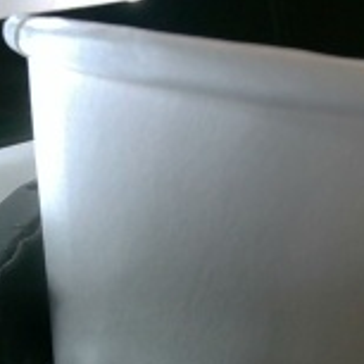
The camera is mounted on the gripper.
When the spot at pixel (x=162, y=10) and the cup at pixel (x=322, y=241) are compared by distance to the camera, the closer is the cup at pixel (x=322, y=241).
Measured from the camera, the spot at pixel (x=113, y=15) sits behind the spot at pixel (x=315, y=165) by 55.0 inches.
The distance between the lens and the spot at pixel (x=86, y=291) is 2.7 inches.
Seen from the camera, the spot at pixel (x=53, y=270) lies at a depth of 2.9 inches.
